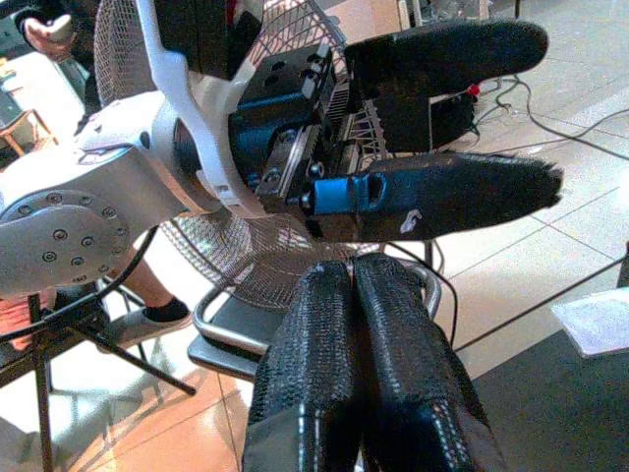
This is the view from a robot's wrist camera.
- the spot at pixel 308,279 depth: 81 millimeters
- viewer distance to the spot at pixel 190,113: 123 millimeters
- depth to the spot at pixel 508,247: 1034 millimeters
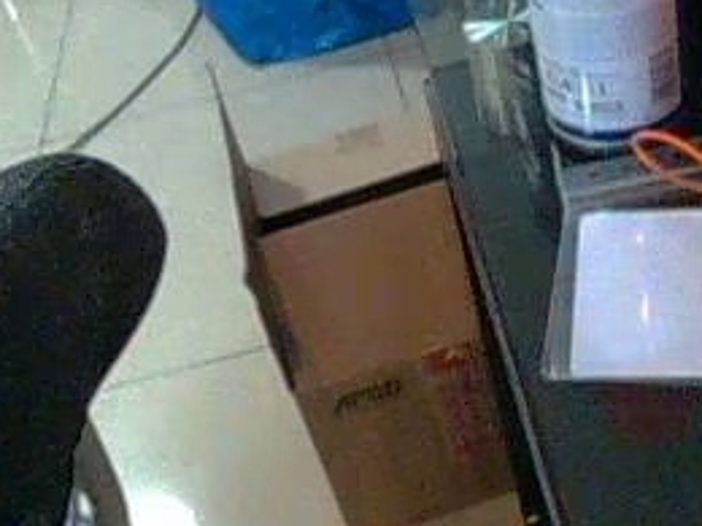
- the spot at pixel 681,17 depth: 394 millimeters
- viewer distance to the spot at pixel 409,427: 873 millimeters
- depth to the spot at pixel 684,400: 344 millimeters
